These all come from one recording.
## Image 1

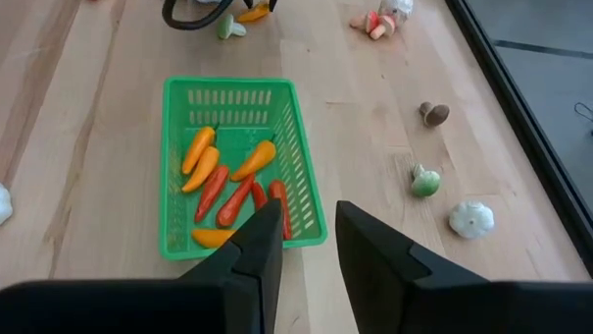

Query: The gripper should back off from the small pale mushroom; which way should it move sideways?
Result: Left.
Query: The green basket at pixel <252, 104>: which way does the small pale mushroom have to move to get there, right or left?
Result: Left.
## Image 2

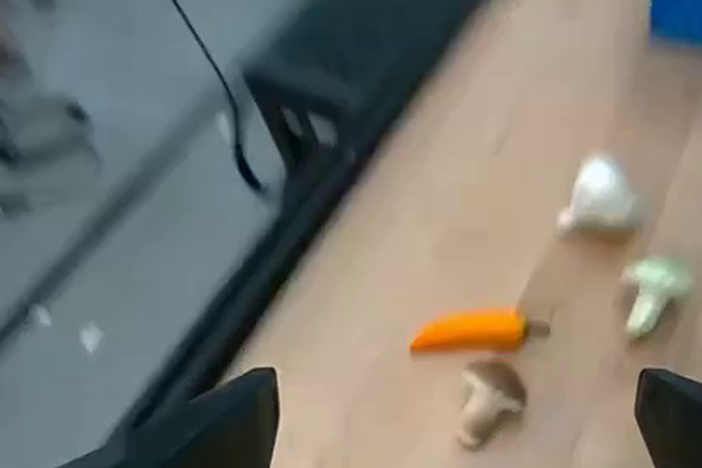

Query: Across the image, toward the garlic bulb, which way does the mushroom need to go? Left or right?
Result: Right.
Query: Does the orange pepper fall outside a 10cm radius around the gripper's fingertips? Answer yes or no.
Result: Yes.
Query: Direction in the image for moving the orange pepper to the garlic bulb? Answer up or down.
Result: Up.
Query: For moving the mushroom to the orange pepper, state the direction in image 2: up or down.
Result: Up.
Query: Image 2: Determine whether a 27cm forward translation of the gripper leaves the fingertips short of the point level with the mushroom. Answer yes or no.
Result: No.
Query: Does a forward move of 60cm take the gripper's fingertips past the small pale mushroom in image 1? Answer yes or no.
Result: Yes.
